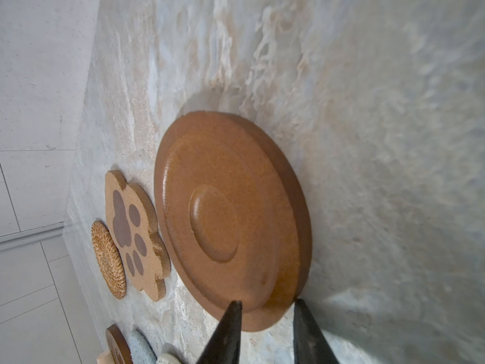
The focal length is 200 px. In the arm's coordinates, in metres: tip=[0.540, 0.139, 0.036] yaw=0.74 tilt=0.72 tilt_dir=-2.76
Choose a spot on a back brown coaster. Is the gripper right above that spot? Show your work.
Back brown coaster: at (108, 259)
Going straight down, the gripper lands at: (265, 309)
Gap right in the image ≈ -0.267 m
Gap up in the image ≈ -0.069 m (measured parallel to the ground, though from here the point appears above the landing spot)
Image right, in the arm's axes = (cos(yaw), sin(yaw)) = (cos(0.74), sin(0.74)) = (0.738, 0.674)
Image up, in the arm's axes = (-sin(yaw), cos(yaw)) = (-0.674, 0.738)
Move = gap right * image right + gap up * image up = -0.267 * (0.738, 0.674) + (-0.069) * (-0.674, 0.738) = (-0.151, -0.231) m
Goal = tip + move = (0.540, 0.139) + (-0.151, -0.231) = (0.389, -0.092) m
Distance to move = sqrt((-0.151)^2 + (-0.231)^2) = 0.276 m
Lined up (within 0.02 m)? 0.276 >= 0.02, so no
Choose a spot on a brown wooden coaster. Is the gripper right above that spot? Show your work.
Brown wooden coaster: at (131, 216)
Going straight down, the gripper lands at: (265, 309)
Gap right in the image ≈ -0.155 m
Gap up in the image ≈ 0.011 m
Image right, in the arm's axes = (cos(yaw), sin(yaw)) = (cos(0.74), sin(0.74)) = (0.738, 0.674)
Image up, in the arm's axes = (-sin(yaw), cos(yaw)) = (-0.674, 0.738)
Move = gap right * image right + gap up * image up = -0.155 * (0.738, 0.674) + 0.011 * (-0.674, 0.738) = (-0.122, -0.096) m
Goal = tip + move = (0.540, 0.139) + (-0.122, -0.096) = (0.418, 0.043) m
Distance to move = sqrt((-0.122)^2 + (-0.096)^2) = 0.155 m
Lined up (within 0.02 m)? 0.155 >= 0.02, so no
